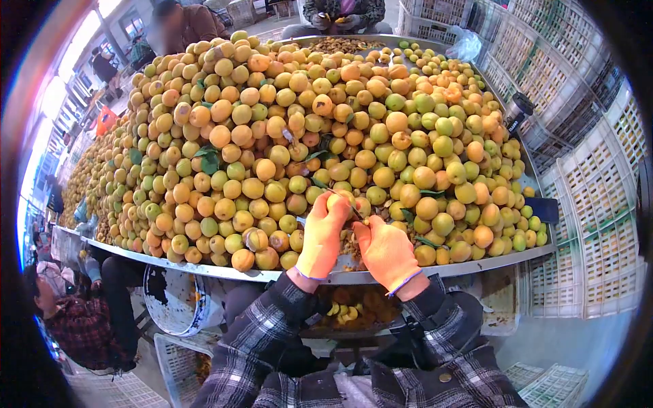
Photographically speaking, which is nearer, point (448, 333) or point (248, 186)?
point (448, 333)

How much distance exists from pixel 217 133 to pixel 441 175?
1.607 ft

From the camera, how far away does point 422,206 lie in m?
0.409

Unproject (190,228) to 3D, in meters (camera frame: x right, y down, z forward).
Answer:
(-0.335, 0.045, 0.397)

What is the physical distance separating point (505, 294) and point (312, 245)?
814 mm

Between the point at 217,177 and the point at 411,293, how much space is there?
450 millimetres

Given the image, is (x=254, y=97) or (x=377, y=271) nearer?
(x=377, y=271)

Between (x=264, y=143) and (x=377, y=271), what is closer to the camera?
(x=377, y=271)

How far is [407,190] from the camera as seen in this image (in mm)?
418

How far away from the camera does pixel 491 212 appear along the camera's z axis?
36.9 cm

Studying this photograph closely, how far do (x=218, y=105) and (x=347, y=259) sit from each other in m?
0.448

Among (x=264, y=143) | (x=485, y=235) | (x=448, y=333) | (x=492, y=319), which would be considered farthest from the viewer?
(x=492, y=319)

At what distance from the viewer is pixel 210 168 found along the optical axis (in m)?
0.410

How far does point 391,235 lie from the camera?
31.0 cm

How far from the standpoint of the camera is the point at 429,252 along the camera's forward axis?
0.411 metres

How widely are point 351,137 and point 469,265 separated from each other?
40.3 centimetres

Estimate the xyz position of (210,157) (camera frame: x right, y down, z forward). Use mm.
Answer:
(-287, -118, 407)

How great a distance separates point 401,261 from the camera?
0.996 feet

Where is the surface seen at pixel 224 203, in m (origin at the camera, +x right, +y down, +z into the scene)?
(-0.239, -0.012, 0.405)

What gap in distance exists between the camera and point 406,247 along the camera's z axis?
317 millimetres

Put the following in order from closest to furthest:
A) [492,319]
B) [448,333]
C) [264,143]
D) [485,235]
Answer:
1. [448,333]
2. [485,235]
3. [264,143]
4. [492,319]

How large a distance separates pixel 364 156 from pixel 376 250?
24.8 cm

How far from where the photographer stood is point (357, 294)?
1.801 feet
